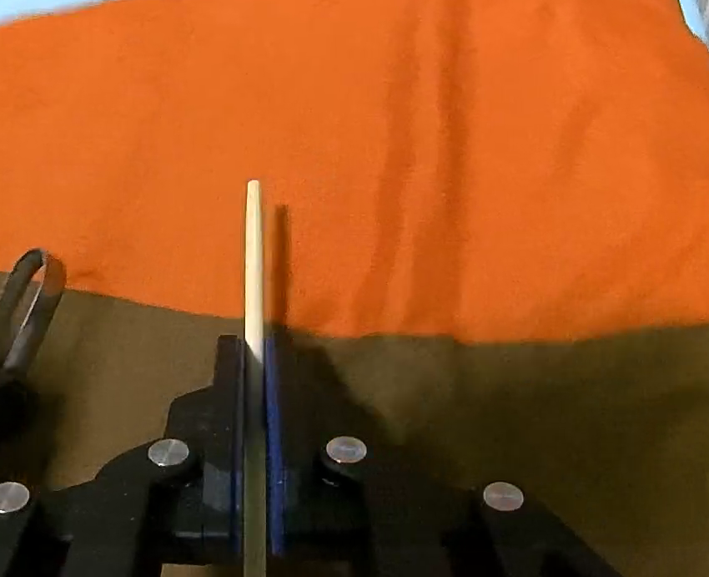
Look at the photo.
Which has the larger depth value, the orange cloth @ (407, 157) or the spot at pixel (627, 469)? The orange cloth @ (407, 157).
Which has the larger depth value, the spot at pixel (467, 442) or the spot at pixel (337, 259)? The spot at pixel (337, 259).
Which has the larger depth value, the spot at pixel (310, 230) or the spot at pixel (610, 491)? The spot at pixel (310, 230).
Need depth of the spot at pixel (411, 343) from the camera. Approximately 5.0 inches.
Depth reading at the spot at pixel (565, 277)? Approximately 5.0 inches.
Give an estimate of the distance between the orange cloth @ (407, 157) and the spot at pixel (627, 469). Approximately 4.2 inches.
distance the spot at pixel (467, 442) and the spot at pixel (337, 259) Approximately 2.3 inches.
